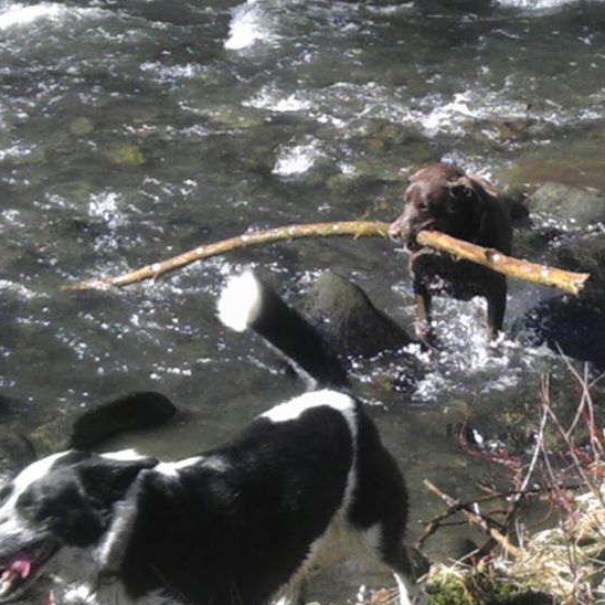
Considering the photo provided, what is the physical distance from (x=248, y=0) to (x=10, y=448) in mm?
8284

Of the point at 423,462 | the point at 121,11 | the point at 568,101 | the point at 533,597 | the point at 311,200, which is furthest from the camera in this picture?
the point at 121,11

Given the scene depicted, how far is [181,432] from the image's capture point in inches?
288

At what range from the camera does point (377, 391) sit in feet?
25.5

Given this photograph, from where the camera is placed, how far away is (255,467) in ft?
14.6

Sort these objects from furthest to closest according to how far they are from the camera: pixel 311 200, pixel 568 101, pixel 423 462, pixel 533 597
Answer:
pixel 568 101 → pixel 311 200 → pixel 423 462 → pixel 533 597

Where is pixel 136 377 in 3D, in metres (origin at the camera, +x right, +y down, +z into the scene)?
(-1.01, 0.45, 7.90)

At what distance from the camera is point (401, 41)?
516 inches

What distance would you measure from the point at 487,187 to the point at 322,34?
5158 mm

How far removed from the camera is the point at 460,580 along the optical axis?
5.03 meters

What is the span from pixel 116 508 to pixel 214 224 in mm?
5702

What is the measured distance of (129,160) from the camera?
10609 mm

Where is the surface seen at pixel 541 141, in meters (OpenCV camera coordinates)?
(2.05, -1.37, 10.98)

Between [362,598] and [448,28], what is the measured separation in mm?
9139

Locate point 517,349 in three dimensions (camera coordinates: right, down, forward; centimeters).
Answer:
(138, 30, 826)

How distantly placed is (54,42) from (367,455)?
9.21 meters

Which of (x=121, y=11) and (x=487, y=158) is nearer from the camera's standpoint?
(x=487, y=158)

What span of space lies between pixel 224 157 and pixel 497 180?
2246mm

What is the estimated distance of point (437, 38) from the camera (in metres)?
13.2

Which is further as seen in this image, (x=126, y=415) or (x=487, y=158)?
(x=487, y=158)

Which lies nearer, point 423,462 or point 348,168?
point 423,462

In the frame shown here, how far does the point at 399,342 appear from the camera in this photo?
8.18m

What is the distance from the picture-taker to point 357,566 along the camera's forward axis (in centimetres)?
606
